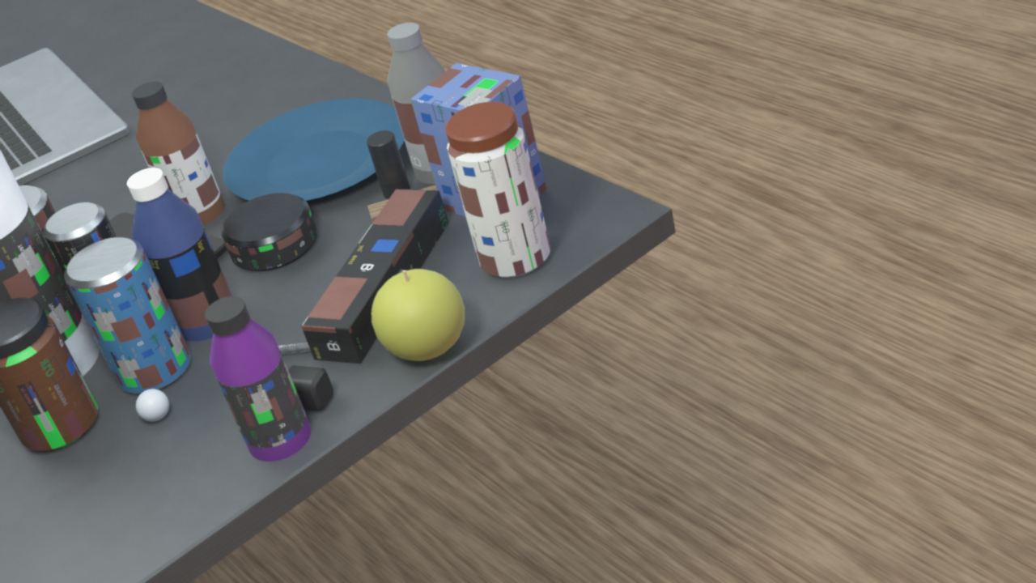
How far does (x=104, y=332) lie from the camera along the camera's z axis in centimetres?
113.3

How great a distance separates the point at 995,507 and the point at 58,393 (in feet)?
3.822

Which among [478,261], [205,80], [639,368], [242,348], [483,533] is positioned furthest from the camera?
[639,368]

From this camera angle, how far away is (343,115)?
1.471 meters

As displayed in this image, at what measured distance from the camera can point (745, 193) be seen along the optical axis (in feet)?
7.816

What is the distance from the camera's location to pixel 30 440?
112.9 centimetres

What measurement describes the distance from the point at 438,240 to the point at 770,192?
1.219 meters

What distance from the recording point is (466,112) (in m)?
1.148

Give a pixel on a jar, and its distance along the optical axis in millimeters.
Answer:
[498,189], 1138 millimeters

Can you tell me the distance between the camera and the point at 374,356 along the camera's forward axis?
1.152 metres

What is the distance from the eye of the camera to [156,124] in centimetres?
131.2

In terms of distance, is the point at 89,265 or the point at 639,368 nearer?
the point at 89,265

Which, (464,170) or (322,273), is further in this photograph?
(322,273)

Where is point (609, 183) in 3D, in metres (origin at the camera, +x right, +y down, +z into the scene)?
(0.085, -0.100, 1.284)

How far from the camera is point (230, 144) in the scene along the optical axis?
149.6 centimetres

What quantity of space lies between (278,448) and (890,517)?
0.968 meters

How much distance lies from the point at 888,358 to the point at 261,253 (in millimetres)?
1058

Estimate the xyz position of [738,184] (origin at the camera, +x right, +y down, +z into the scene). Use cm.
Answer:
(38.3, -18.6, 240.9)
